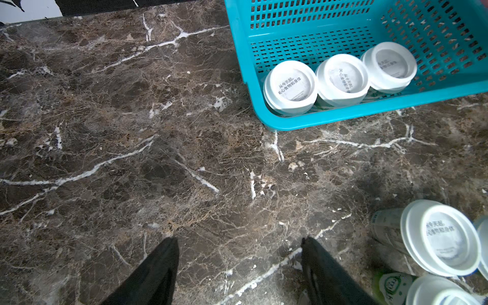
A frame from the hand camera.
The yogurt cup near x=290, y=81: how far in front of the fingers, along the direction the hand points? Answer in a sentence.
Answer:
Measured along the approach axis, the fingertips are short of the yogurt cup near x=290, y=81 by 18.0cm.
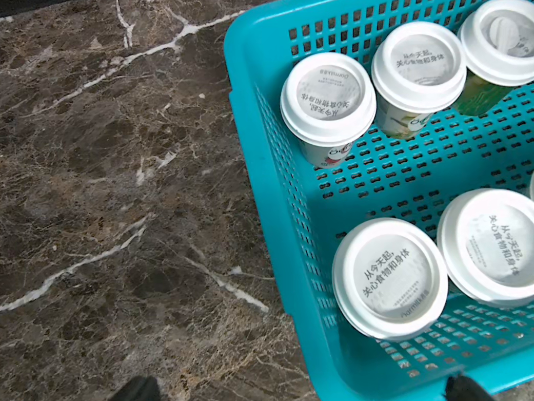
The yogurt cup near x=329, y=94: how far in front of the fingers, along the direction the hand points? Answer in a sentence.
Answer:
Measured along the approach axis, the fingertips are short of the yogurt cup near x=329, y=94 by 20.5cm.
